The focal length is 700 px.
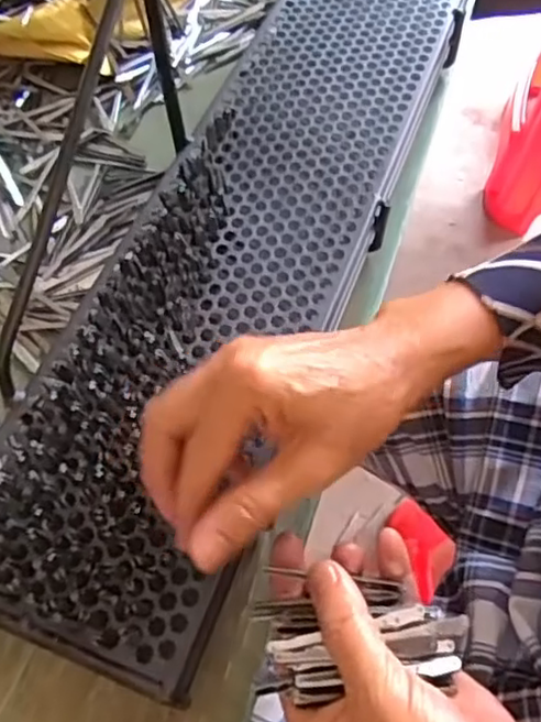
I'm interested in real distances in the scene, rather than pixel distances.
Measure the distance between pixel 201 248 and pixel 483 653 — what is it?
0.300 m

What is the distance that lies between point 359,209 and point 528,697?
302mm

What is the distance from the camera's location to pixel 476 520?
49.9 cm

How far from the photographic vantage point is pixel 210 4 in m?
0.643

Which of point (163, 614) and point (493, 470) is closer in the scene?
point (163, 614)

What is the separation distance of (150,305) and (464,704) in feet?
0.858

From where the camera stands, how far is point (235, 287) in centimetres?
42.9

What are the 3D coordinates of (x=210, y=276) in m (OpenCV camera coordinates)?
(-0.036, -0.055, 0.432)

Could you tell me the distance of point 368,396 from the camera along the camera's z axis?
0.299m

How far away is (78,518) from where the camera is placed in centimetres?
37.8

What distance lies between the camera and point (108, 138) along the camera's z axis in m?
0.575

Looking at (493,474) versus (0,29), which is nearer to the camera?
(493,474)

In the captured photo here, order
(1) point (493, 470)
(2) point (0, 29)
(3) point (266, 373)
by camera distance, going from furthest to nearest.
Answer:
(2) point (0, 29) → (1) point (493, 470) → (3) point (266, 373)

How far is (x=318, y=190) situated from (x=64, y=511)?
0.248 metres

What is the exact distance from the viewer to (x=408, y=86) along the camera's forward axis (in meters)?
0.502

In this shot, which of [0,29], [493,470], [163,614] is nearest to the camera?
[163,614]

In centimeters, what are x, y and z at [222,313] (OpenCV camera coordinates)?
(-2.8, -3.1, 42.0)

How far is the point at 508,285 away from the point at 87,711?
0.309m

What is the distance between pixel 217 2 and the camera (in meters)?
0.648

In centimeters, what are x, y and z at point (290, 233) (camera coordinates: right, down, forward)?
(1.4, -8.5, 44.8)

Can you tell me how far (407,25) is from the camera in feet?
1.750

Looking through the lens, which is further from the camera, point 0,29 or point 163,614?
point 0,29

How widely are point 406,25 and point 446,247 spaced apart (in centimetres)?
74.1
